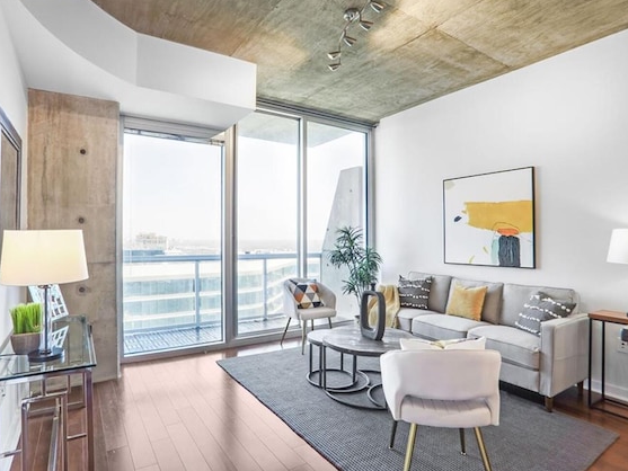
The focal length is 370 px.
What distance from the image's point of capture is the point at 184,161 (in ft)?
13.1

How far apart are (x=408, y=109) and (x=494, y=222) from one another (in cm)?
188

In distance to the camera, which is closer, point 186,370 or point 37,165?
point 37,165

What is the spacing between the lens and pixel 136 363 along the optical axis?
3618 mm

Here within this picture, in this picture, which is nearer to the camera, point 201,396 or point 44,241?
point 44,241

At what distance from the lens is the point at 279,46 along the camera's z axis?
10.3ft

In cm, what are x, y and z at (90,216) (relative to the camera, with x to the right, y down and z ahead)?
(-190, -16, 308)

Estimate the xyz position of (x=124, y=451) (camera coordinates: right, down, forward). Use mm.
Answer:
(-1113, 1266, 2141)

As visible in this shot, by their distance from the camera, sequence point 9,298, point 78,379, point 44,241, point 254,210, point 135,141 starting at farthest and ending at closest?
point 254,210, point 135,141, point 78,379, point 9,298, point 44,241

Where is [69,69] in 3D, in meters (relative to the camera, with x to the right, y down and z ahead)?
(-1.43, -0.97, 2.11)

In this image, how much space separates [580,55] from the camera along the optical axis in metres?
3.31

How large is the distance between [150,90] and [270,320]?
9.77 feet

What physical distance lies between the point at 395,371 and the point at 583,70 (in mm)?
3132

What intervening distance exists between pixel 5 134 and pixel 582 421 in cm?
384

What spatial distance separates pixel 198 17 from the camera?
2617mm

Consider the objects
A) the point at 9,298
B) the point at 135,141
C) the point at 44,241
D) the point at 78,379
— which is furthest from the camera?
the point at 135,141

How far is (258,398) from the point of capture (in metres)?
2.86

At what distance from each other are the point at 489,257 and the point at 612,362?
4.20 feet

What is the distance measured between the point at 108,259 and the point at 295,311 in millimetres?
1905

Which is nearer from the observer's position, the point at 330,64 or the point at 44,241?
the point at 44,241

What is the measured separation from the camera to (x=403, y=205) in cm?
497

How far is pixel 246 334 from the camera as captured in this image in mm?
4363

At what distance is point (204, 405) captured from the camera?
2753 mm
